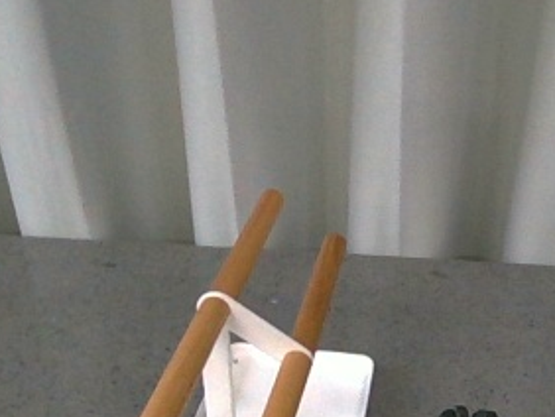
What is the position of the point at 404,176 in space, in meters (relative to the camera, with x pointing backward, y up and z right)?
(-0.648, 0.027, 0.106)

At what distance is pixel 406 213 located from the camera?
0.67m

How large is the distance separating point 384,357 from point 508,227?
193mm

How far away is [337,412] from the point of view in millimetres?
513

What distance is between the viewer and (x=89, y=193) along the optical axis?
0.72 metres

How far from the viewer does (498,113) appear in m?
0.64

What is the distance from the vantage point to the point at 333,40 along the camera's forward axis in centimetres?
63.4

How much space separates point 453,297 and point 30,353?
1.079ft

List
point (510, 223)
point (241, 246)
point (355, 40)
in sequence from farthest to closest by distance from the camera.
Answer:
point (510, 223), point (355, 40), point (241, 246)

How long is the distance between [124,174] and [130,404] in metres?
0.27

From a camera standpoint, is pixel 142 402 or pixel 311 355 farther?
pixel 142 402

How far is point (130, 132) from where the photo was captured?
2.359 ft

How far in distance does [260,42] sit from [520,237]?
277 millimetres

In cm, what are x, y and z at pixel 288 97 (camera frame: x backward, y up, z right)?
(-66.3, 9.1, 1.1)

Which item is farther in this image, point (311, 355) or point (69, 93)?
point (69, 93)

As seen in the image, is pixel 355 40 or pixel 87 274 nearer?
pixel 355 40

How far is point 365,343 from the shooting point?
588mm

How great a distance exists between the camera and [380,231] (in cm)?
69.0

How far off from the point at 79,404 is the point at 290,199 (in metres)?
0.26

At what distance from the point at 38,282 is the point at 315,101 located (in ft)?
0.90

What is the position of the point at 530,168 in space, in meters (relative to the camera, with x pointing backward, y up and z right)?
(-0.640, 0.034, 0.211)

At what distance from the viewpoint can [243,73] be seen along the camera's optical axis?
633mm

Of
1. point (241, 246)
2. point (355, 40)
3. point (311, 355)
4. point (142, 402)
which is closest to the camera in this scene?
point (311, 355)
